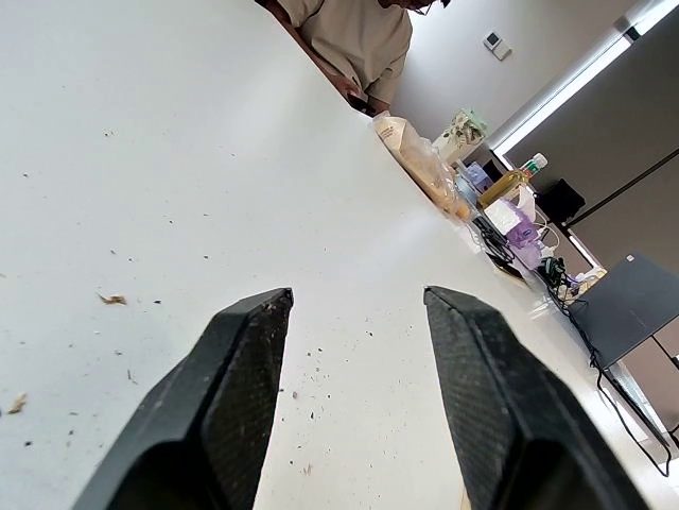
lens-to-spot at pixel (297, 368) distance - 13 cm.
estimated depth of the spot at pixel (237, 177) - 18 cm.
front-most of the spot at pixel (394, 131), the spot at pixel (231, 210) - The spot at pixel (231, 210).
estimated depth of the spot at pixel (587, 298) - 92 cm.
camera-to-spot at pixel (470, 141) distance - 74 cm.
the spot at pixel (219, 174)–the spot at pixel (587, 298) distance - 106 cm.
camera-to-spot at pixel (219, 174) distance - 17 cm.
